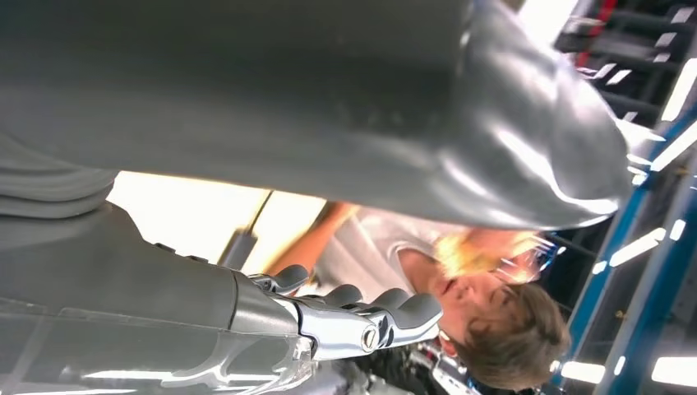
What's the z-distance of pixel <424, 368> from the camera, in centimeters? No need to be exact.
180 centimeters
